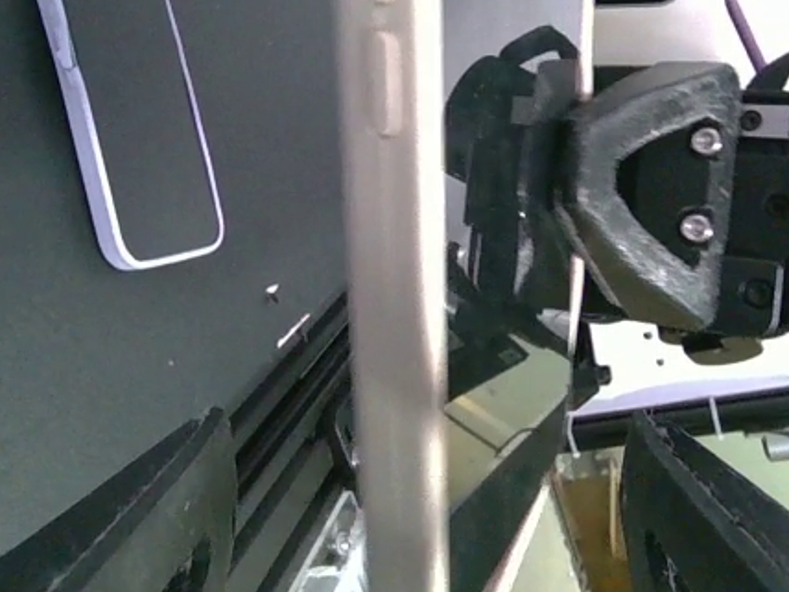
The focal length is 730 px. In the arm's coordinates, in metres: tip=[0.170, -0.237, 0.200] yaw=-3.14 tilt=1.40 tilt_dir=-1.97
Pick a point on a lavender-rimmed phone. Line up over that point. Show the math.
Lavender-rimmed phone: pixel (129, 102)
Going straight down, the gripper lands: left of the image
Gap right in the image ≈ 0.059 m
Gap up in the image ≈ 0.212 m
Image right, in the arm's axes = (cos(yaw), sin(yaw)) = (cos(-3.14), sin(-3.14)) = (-1.000, -0.002)
Image up, in the arm's axes = (-sin(yaw), cos(yaw)) = (0.002, -1.000)
Move = gap right · image right + gap up · image up = 0.059 · (-1.000, -0.002) + 0.212 · (0.002, -1.000) = (-0.059, -0.212) m
Target = tip + move = (0.170, -0.237) + (-0.059, -0.212) = (0.111, -0.449) m
Length of the move = √((-0.059)² + (-0.212)²) = 0.220 m
Lined up to begin with (within 0.02 m)? 0.220 ≥ 0.02, so no
